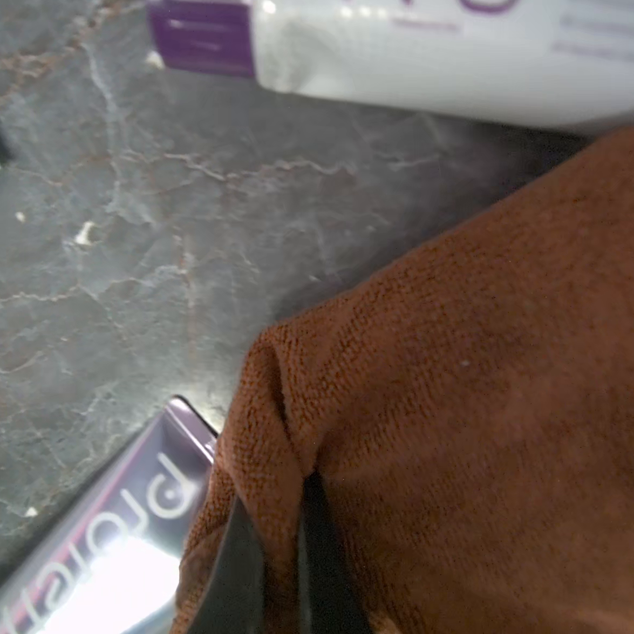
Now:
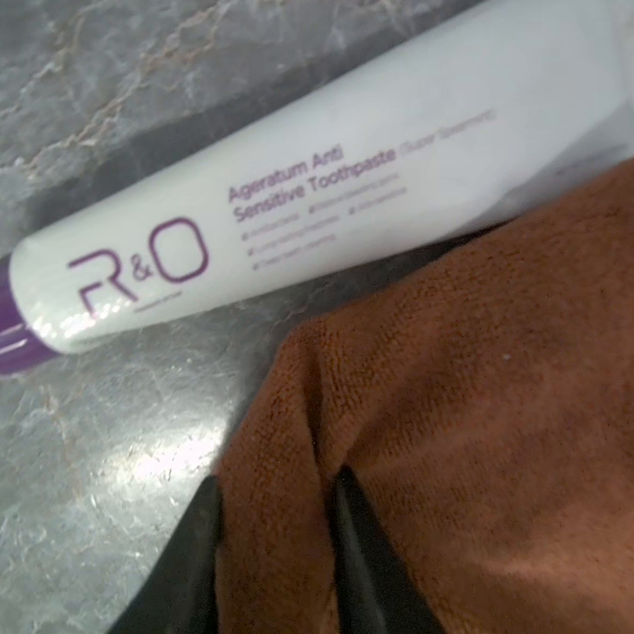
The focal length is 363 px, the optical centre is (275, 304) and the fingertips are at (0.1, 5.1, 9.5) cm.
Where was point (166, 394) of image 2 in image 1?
[331, 266]
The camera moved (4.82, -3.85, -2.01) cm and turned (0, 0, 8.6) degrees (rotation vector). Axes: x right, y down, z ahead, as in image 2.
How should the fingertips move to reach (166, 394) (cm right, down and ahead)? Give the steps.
Match in image 1: (331, 266)
Lens distortion: small
Corrected for the turn = (331, 266) rotated by (0, 0, -8.6) degrees = (325, 258)
Shift in x = 325 - 166 = 159 px
Pixels from centre = 325 - 275 = 50 px
Depth = (focal length * move right - pixels from centre * move ahead) / shift = (363 * 4.82 - 50 * (-2.01)) / 159 = (1749.66 - (-100.5)) / 159 = 1850.16 / 159 = 11.6 cm
Right of the camera ~ -3.5 cm
Down from the camera ~ 2.7 cm
From the fingertips = (right, down, depth) - fingertips = (-3.5, 2.7, 11.6) - (0.1, 5.1, 9.5) = (-3.6, -2.4, 2.1) cm
If I closed now, would that point be between the fingertips? no
